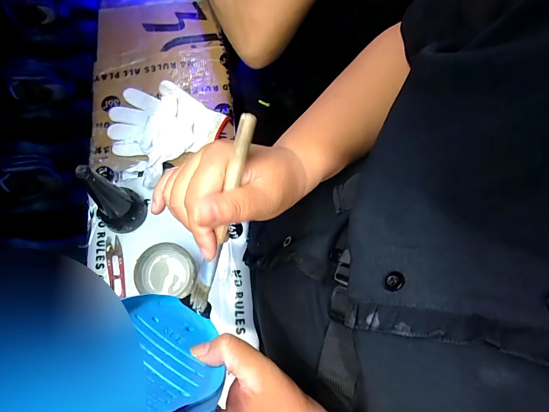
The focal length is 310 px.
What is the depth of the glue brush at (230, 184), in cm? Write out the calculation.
Edges: (249, 113), (195, 311)
Real size across the view: about 15.1 cm
Size in the image = sqrt((249 - 195)^2 + (311 - 113)^2) = 205 px
Depth = focal length * real size / size in the image = 310 * 15.1 / 205 = 22.8 cm
